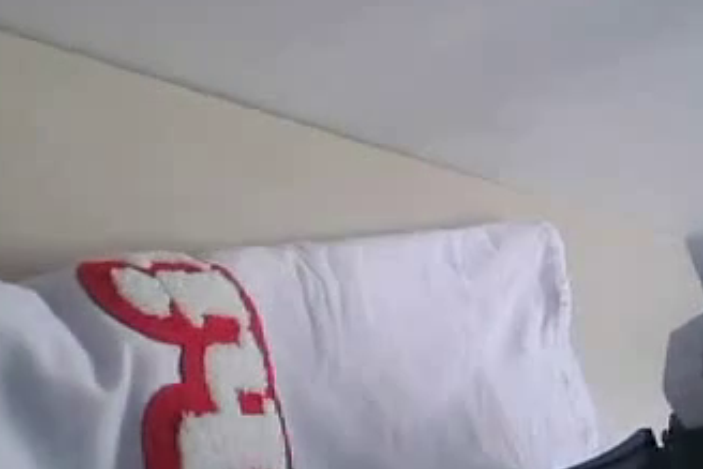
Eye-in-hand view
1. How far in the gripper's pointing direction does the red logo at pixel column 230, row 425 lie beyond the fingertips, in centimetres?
24.4 centimetres.
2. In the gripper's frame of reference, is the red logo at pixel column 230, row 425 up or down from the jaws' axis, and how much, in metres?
Move the gripper 0.164 metres down.
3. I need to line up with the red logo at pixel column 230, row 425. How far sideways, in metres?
Approximately 0.057 metres left.
